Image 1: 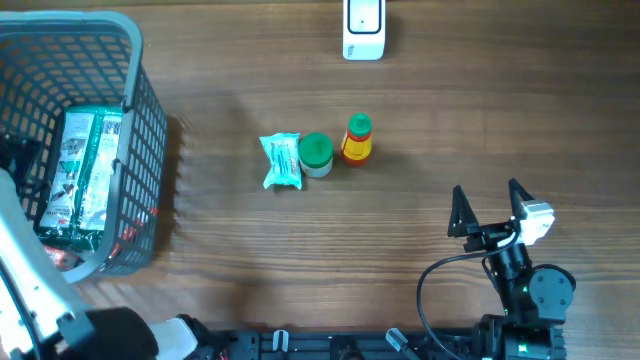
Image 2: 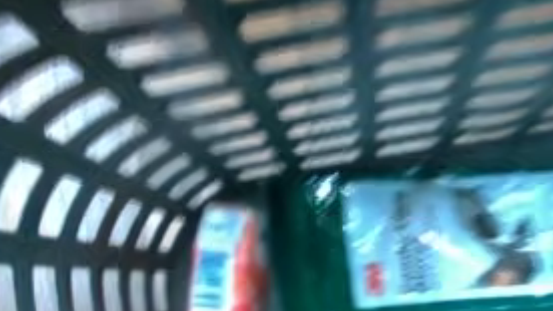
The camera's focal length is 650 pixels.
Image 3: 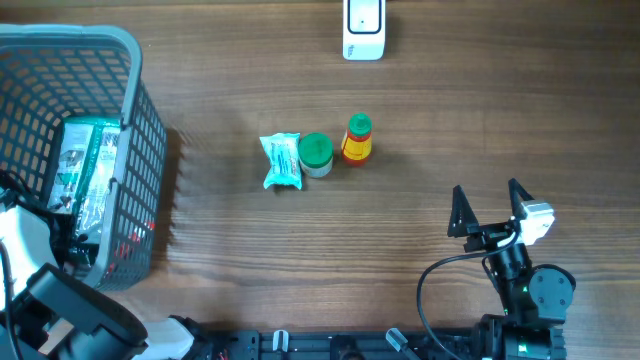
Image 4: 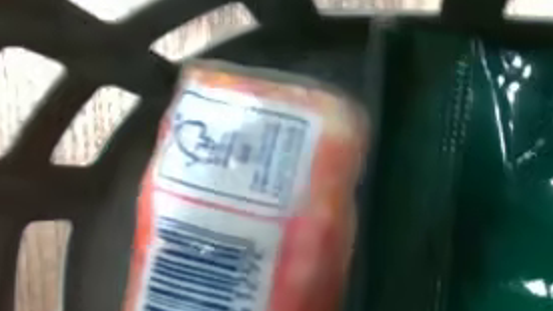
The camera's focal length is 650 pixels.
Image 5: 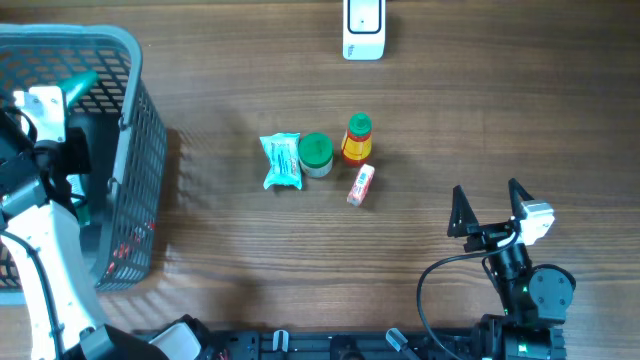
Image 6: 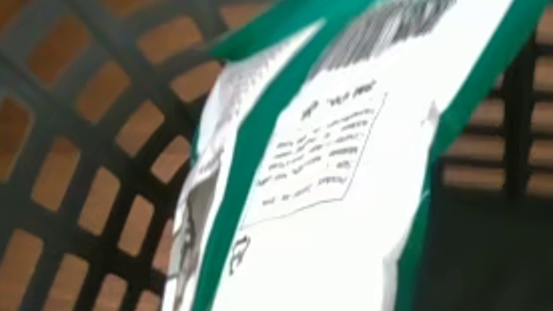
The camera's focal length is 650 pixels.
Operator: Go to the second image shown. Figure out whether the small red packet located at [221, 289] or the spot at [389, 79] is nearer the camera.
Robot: spot at [389, 79]
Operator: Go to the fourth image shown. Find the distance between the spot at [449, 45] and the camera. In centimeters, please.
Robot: 14
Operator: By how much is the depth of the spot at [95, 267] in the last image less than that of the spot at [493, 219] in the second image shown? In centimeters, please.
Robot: 7
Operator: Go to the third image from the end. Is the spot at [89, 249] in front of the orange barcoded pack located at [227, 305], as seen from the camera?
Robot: no
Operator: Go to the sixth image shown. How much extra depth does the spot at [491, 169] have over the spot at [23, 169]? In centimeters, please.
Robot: 4
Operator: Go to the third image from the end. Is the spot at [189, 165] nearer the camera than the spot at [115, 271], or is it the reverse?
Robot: spot at [189, 165]
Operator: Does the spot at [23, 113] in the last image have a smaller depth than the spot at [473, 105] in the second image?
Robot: yes
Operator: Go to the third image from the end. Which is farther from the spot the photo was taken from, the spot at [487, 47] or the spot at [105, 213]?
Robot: spot at [105, 213]
